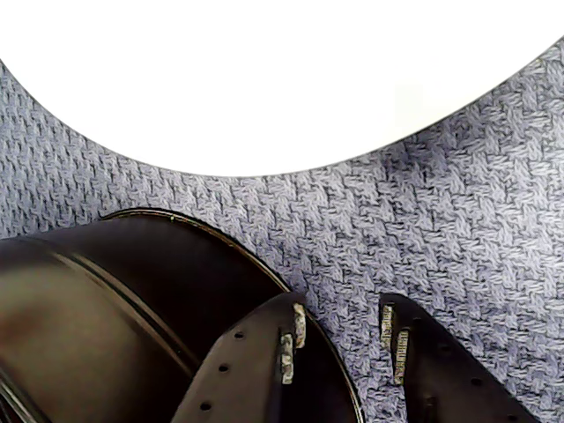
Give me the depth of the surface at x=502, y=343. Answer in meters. 0.135 m
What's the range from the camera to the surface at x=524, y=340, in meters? 0.130 m
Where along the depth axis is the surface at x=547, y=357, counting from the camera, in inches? 5.0 in
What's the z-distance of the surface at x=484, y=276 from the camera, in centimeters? 13.1 cm
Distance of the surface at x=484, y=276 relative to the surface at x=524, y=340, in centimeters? 2.6 cm
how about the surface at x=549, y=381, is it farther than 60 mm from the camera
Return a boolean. true
